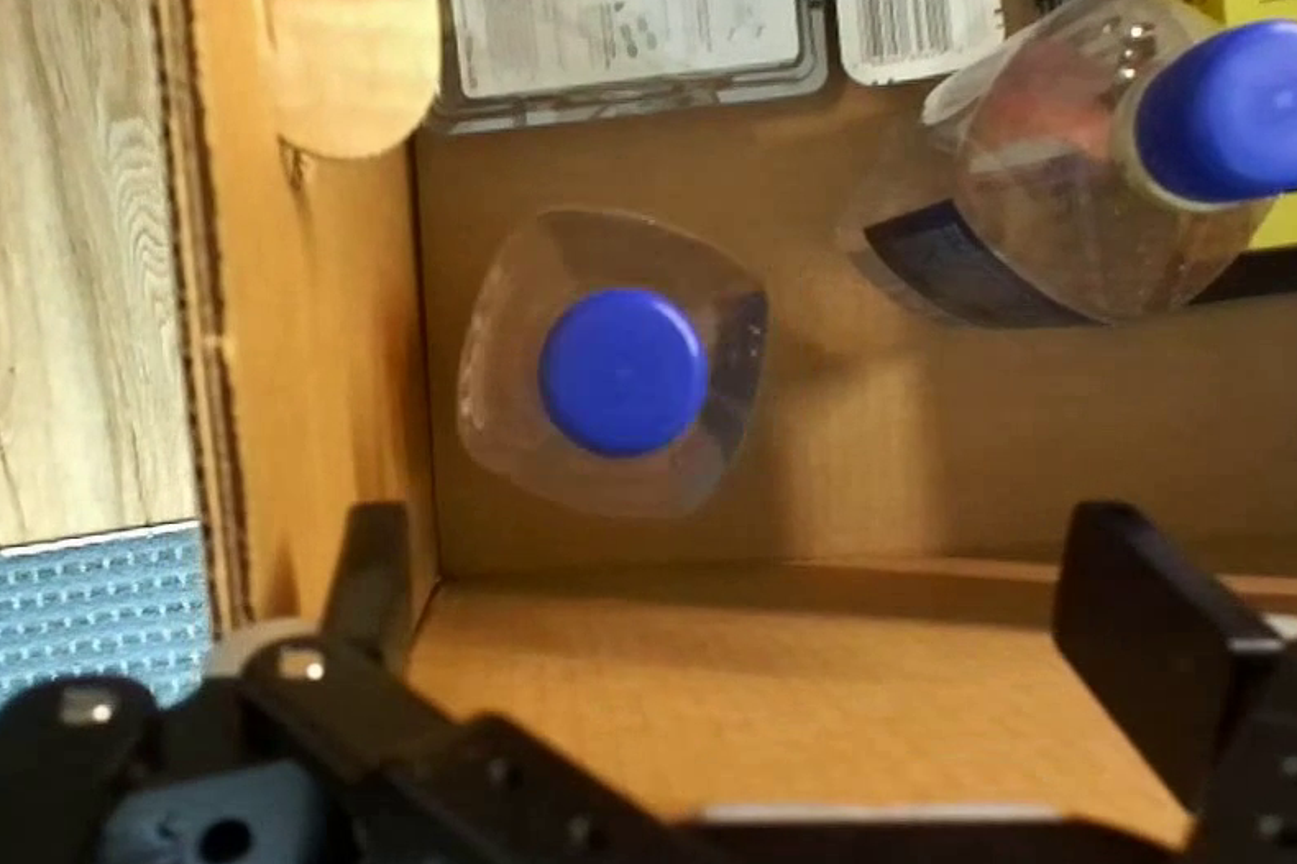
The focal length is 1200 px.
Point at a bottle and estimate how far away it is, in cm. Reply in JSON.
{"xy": [1135, 125], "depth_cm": 22.5}
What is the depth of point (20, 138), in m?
1.257
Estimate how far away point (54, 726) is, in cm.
10.4
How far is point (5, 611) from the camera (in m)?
1.294
